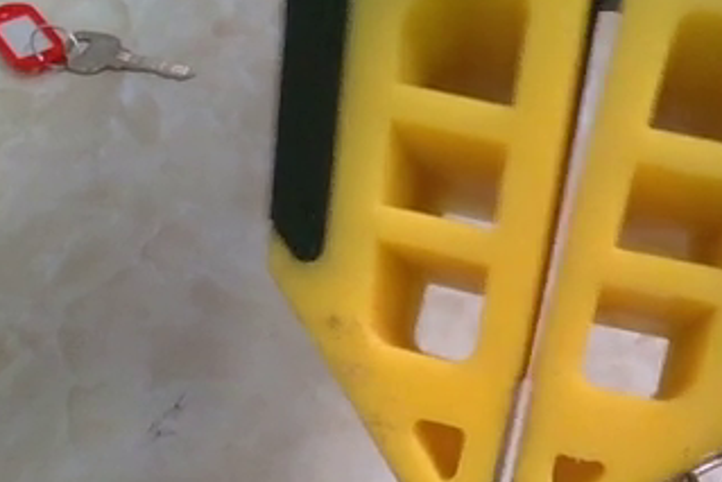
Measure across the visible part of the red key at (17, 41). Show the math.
True size ~ 2.2 cm
Endpoints: (0, 53), (45, 23)
Size in pixels = sqrt((45 - 0)**2 + (53 - 23)**2) = 54 px
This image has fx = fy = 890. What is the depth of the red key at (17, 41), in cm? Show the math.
Distance from the camera = focal length * true size / size in pixels = 890 * 2.2 / 54 = 36.3 cm
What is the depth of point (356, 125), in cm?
8.0
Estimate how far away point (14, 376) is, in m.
0.26
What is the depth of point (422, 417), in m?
0.09
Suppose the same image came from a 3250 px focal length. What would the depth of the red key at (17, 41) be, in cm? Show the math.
Distance from the camera = focal length * true size / size in pixels = 3250 * 2.2 / 54 = 132.4 cm
